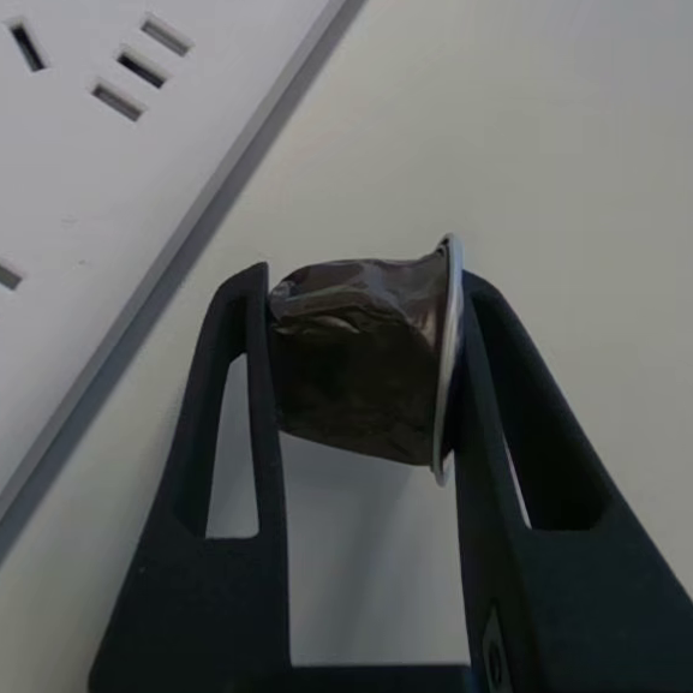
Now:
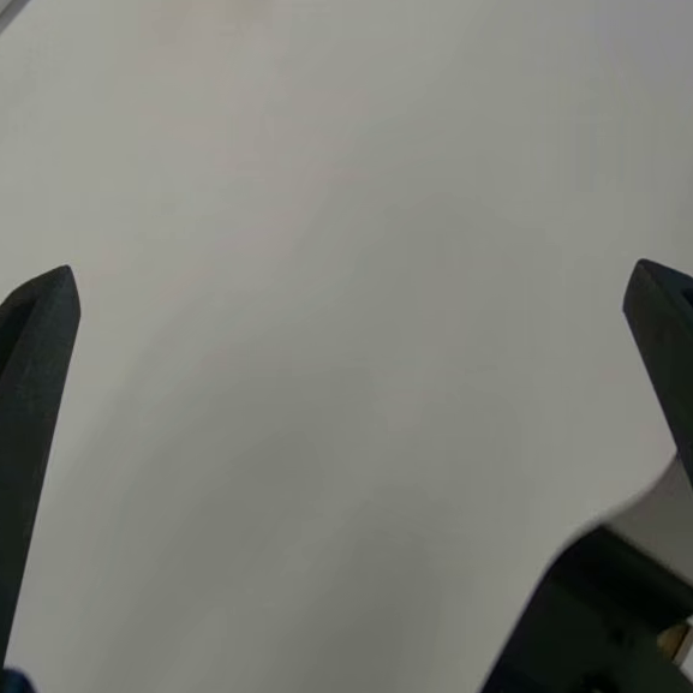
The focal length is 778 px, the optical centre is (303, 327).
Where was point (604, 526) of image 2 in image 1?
out of view
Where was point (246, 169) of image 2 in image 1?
out of view
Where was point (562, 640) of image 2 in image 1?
out of view
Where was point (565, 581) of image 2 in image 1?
out of view
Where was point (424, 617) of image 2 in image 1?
out of view
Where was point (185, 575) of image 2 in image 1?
out of view
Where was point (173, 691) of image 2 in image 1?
out of view
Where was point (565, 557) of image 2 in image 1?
out of view
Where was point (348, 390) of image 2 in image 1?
out of view
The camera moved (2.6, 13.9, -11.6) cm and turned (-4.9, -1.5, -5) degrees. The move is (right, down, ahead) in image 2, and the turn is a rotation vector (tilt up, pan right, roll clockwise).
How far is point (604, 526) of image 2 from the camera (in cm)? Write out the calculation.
Match in image 1: out of view, so can't triangulate
Estimated depth: about 26.7 cm
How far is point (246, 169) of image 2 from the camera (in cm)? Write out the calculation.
Match in image 1: out of view, so can't triangulate
Estimated depth: about 24.6 cm
